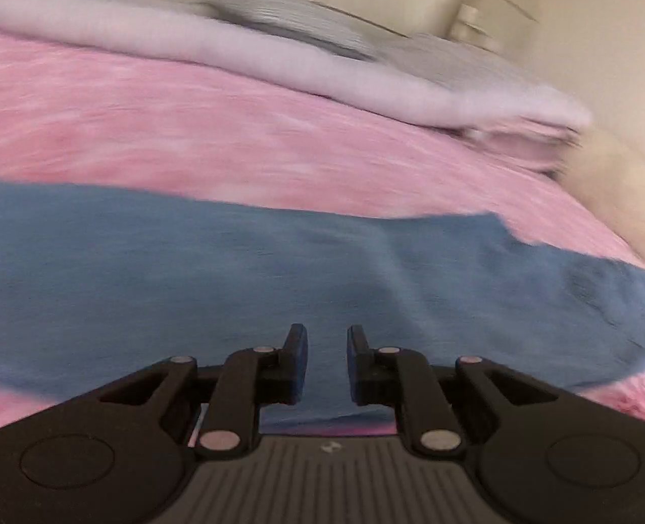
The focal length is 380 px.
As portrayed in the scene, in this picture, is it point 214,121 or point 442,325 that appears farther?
point 214,121

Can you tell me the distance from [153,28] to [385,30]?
1860 millimetres

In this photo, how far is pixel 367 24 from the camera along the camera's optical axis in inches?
78.07

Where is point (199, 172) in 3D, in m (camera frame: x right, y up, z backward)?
(-0.130, 0.093, -0.372)

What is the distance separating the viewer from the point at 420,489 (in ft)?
0.16

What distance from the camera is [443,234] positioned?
0.39m

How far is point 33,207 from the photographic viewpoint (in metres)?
0.21

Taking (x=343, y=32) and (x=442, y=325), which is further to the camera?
(x=343, y=32)

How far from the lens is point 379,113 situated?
33.90 inches

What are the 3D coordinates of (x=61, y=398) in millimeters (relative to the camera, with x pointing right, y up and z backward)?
(-120, -64, -134)

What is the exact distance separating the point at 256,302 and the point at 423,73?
3.281ft

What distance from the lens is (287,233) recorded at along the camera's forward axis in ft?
0.97

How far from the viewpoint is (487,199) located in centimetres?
65.5

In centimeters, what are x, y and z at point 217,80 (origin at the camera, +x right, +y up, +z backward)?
(-21.1, 35.8, -66.6)

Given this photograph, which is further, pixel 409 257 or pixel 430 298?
pixel 409 257

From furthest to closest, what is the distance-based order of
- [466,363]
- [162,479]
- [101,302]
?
[101,302]
[466,363]
[162,479]

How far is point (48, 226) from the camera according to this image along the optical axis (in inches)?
7.98

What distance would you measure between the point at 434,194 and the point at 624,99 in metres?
1.25

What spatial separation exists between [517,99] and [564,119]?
0.23m

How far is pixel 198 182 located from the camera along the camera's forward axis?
0.35 metres

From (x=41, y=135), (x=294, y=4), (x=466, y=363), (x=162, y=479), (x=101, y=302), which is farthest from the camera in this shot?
(x=294, y=4)

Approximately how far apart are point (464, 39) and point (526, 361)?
2.28 meters

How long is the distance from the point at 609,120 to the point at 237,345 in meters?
1.62
